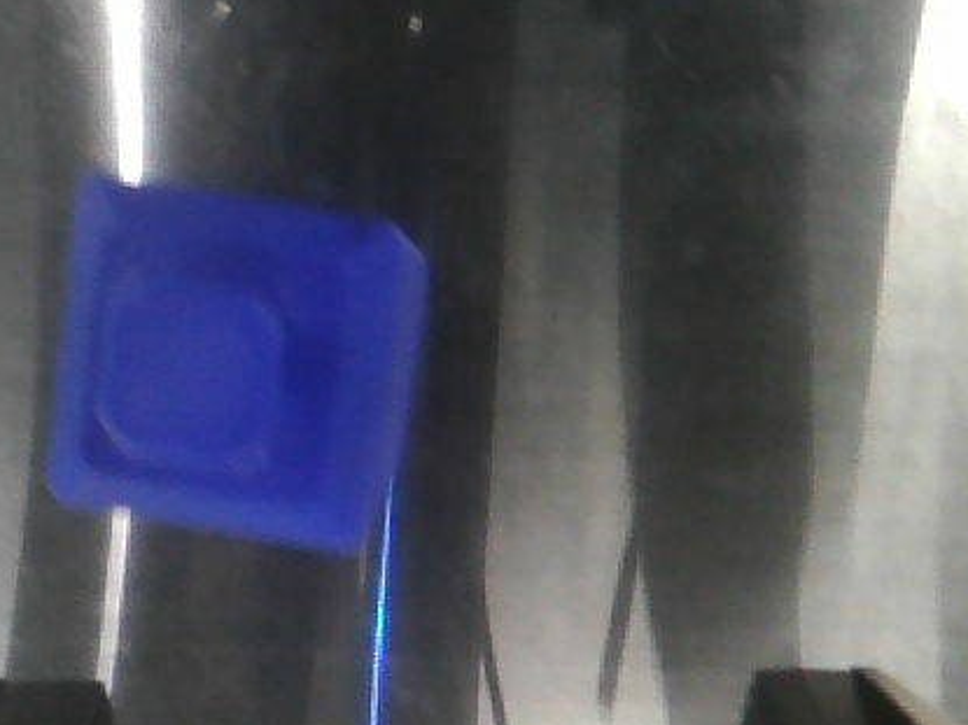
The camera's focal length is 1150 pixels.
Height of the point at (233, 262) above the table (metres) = 0.07
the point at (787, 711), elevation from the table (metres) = 0.12
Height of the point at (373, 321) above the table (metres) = 0.06
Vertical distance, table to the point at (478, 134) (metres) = 0.00
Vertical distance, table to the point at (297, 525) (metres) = 0.06
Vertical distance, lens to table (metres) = 0.22
